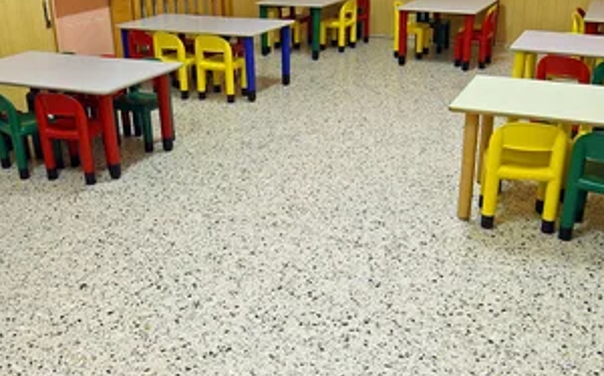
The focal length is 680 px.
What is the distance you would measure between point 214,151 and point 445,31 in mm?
3770

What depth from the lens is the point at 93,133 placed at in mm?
4197

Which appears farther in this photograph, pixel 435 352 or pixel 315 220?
pixel 315 220

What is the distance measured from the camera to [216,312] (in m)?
2.94

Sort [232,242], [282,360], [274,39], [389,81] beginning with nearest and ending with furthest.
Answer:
1. [282,360]
2. [232,242]
3. [389,81]
4. [274,39]

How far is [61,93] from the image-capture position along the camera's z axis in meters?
4.29

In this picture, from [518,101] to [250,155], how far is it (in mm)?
1869

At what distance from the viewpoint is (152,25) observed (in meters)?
5.98

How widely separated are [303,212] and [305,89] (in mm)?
2633

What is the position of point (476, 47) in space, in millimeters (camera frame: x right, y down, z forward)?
(1756, -1439, 7033)

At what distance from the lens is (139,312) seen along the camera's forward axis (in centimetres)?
294

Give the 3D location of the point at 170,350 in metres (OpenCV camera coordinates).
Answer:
(-0.53, 0.65, 2.70)

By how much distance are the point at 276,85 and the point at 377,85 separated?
94 centimetres

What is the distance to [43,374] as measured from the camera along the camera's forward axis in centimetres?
255

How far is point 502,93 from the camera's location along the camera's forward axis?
3681 mm

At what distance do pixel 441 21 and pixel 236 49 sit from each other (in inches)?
104

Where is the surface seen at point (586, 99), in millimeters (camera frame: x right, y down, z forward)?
(1439, -455, 3570)

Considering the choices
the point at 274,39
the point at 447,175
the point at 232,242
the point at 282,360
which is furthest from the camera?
the point at 274,39

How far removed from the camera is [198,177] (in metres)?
4.33

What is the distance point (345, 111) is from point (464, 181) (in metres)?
2.11

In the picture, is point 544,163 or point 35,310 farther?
point 544,163

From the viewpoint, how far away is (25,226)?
12.1 ft

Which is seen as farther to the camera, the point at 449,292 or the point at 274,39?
the point at 274,39
